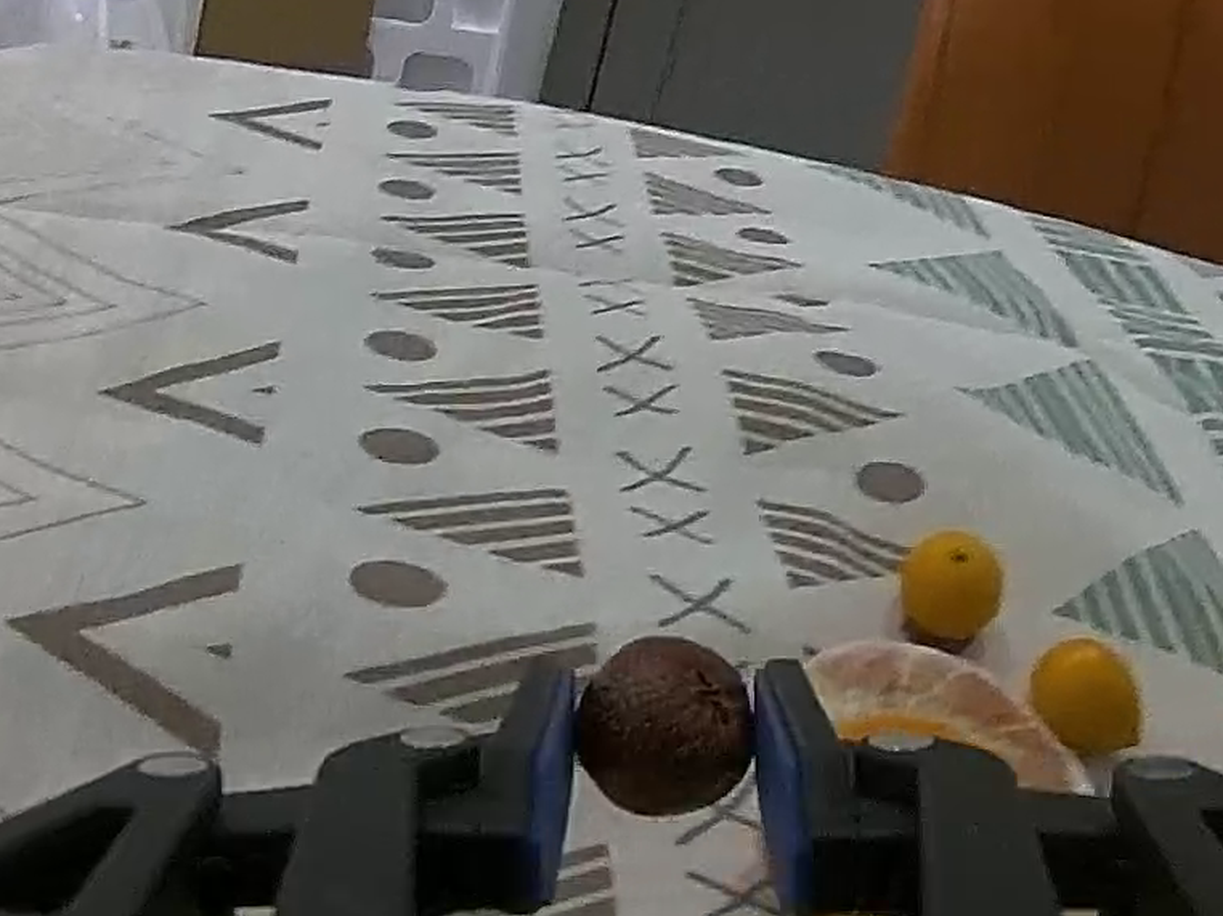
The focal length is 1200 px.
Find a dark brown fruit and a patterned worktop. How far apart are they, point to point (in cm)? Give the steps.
Dark brown fruit: pixel (665, 724), depth ≈ 13.0 cm
Patterned worktop: pixel (44, 379), depth ≈ 26.1 cm
Gap across the image ≈ 15.7 cm
Depth gap = 26.1 - 13.0 = 13.1 cm
Distance = √(gap across the image² + depth gap²) = √(15.7² + 13.1²) = 20.4 cm
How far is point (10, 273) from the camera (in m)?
0.294
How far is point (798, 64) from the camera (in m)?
1.690
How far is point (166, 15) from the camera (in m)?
1.536
